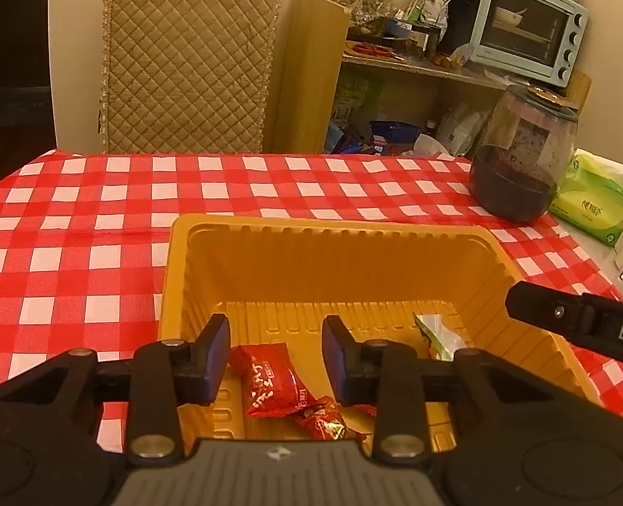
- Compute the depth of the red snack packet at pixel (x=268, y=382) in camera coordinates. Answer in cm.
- 25.2 centimeters
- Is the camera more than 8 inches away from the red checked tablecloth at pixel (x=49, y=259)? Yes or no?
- Yes
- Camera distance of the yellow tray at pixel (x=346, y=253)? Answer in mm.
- 339 millimeters
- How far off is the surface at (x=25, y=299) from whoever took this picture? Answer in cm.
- 28.3 centimeters
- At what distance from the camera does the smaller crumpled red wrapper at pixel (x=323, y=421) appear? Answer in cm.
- 25.0 centimeters
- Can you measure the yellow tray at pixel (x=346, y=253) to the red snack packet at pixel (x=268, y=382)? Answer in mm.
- 129 millimeters
